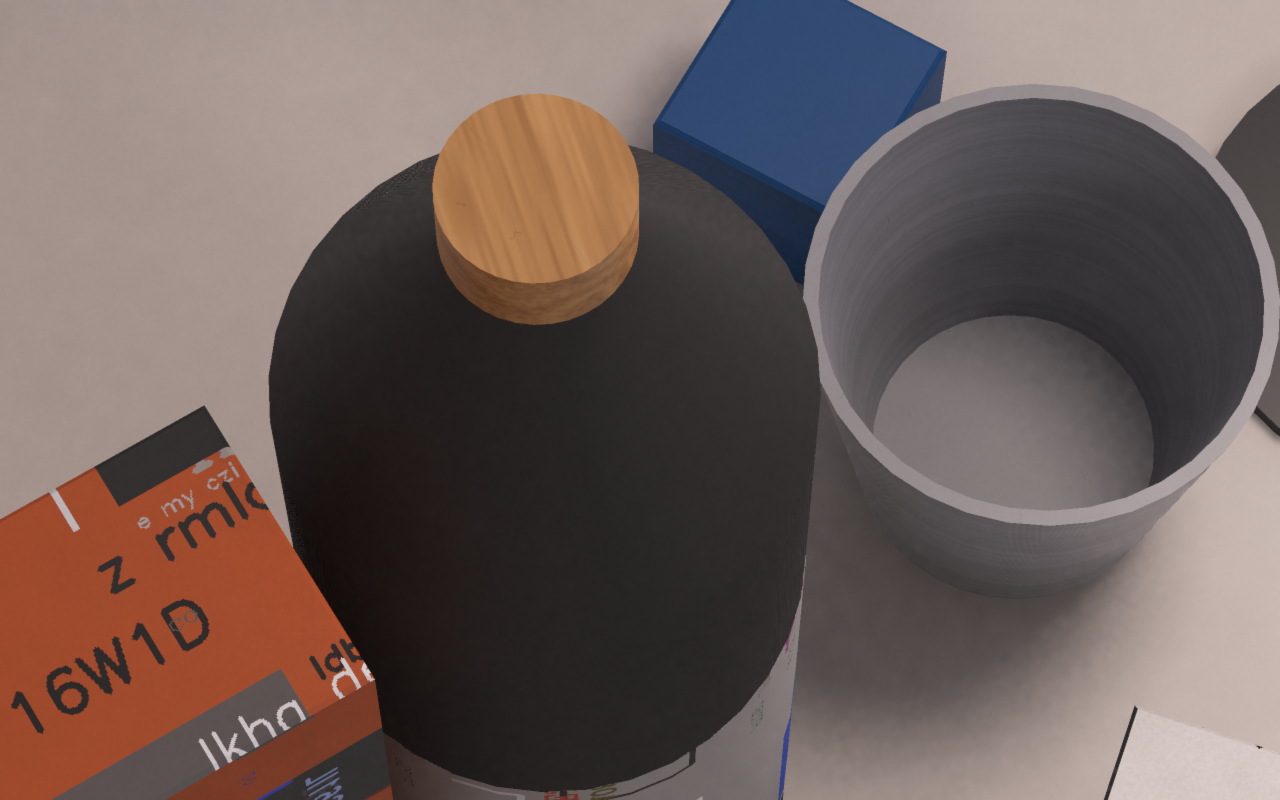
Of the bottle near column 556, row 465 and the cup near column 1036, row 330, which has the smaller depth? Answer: The bottle.
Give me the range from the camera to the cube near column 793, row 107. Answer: 41.0 inches.
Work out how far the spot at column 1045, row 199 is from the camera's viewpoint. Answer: 40.6 inches.
